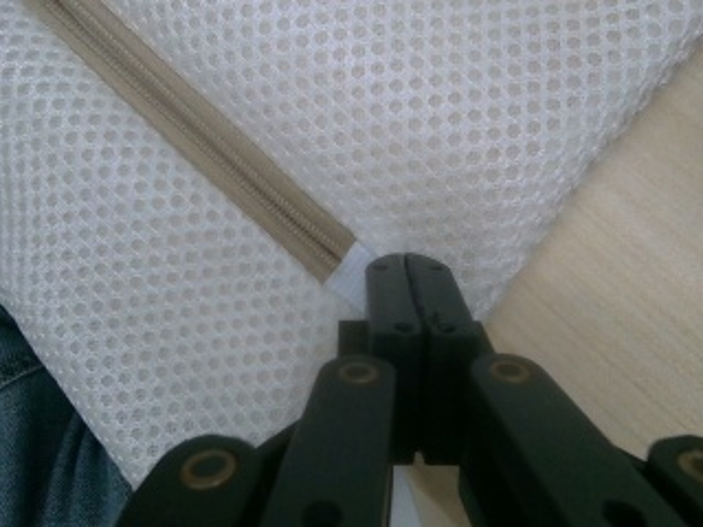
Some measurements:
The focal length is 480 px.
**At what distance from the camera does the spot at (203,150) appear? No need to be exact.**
11 cm

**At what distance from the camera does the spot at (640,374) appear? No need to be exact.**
11 cm

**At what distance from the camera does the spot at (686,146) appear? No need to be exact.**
10 cm

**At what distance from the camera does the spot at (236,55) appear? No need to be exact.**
12 cm

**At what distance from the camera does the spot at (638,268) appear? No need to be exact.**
11 cm

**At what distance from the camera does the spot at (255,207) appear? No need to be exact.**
10 cm

